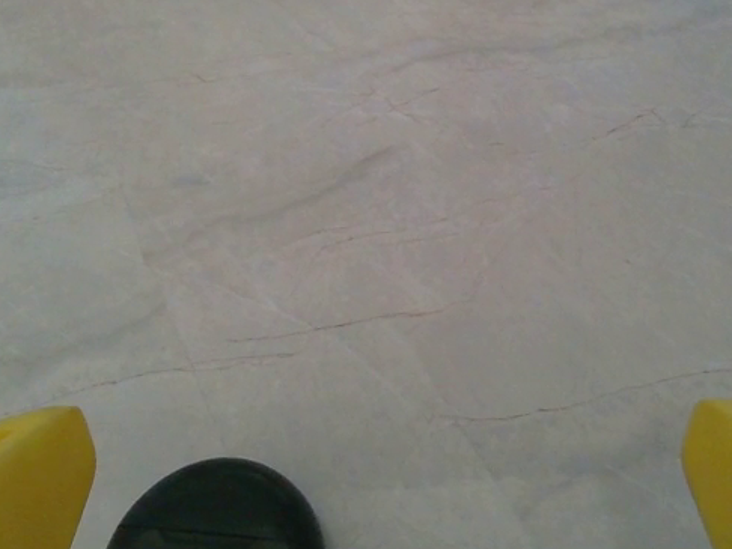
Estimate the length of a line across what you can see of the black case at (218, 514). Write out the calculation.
Real span ≈ 4.3 cm
Endpoints: (125, 514), (315, 514)
Span in pixels = 315 - 125 = 190 px
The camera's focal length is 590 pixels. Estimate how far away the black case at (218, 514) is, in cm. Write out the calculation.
Distance from the camera = focal length * real span / span in pixels = 590 * 4.3 / 190 = 13.4 cm
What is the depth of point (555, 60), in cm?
25.0
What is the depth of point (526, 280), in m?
0.184
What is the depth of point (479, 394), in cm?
16.2
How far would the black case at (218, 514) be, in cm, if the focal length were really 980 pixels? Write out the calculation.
Distance from the camera = focal length * real span / span in pixels = 980 * 4.3 / 190 = 22.2 cm
